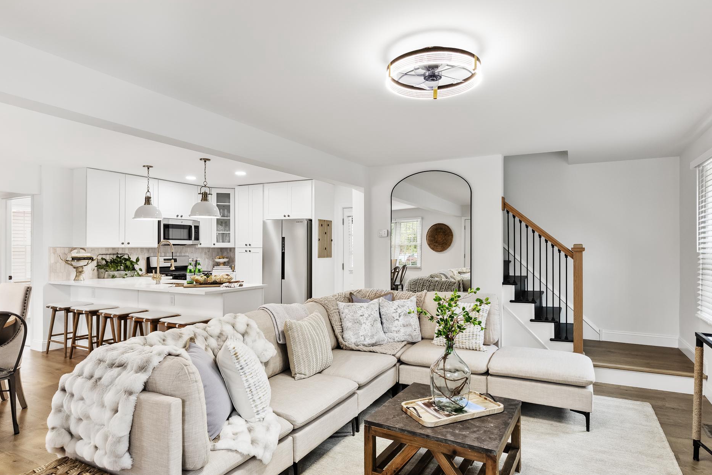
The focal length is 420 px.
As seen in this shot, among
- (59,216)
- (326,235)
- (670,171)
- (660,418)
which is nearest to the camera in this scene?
(660,418)

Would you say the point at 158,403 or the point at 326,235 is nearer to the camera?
the point at 158,403

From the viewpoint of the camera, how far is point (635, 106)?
10.2ft

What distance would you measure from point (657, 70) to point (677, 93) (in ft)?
1.84

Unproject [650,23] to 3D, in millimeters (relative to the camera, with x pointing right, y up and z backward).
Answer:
(1374, 996, -1947)

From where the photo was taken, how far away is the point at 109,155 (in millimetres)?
5002

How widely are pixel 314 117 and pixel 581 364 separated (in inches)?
114

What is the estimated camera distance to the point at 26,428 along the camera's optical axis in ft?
10.4

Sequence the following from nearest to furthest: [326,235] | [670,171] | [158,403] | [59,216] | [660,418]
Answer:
[158,403]
[660,418]
[670,171]
[59,216]
[326,235]

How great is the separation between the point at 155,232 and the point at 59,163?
166 centimetres

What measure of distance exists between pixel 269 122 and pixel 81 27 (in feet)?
5.42

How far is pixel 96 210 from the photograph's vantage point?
5.95m

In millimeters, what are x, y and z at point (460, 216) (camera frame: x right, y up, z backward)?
(1249, 253, -4984)

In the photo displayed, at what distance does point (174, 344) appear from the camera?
89.0 inches

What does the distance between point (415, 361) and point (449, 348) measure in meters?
1.27

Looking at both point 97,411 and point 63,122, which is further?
point 63,122

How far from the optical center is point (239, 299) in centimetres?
487

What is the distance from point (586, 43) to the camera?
2.14m

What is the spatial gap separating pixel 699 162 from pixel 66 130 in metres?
5.81

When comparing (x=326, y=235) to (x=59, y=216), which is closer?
(x=59, y=216)

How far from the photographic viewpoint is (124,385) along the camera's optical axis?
5.87ft

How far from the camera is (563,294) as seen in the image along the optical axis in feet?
17.6

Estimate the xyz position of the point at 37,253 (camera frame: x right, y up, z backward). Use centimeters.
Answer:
(-429, -22, -571)
